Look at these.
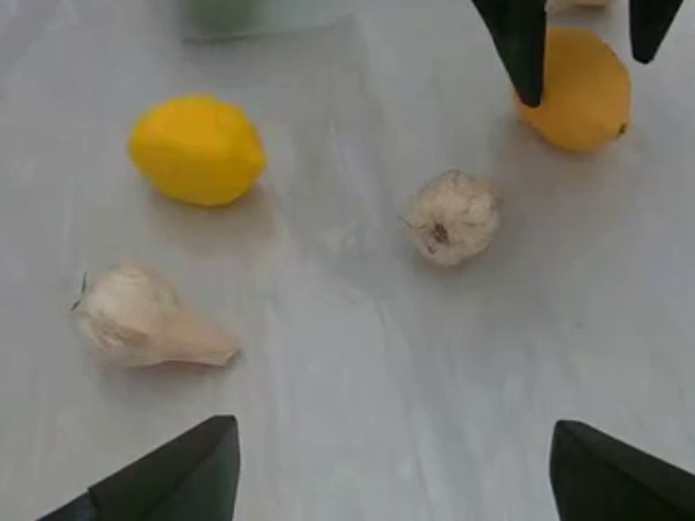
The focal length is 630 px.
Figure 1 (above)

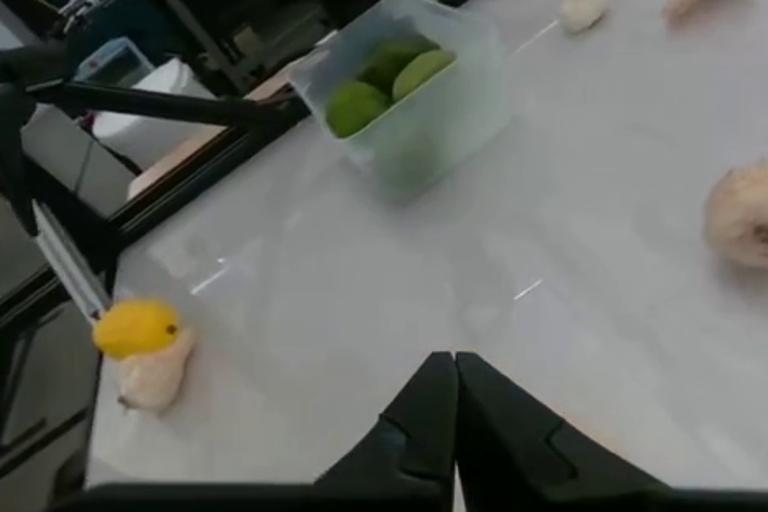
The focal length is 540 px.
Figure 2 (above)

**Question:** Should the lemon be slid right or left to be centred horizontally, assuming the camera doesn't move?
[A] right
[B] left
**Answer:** [A] right

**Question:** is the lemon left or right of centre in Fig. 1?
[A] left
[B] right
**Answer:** [A] left

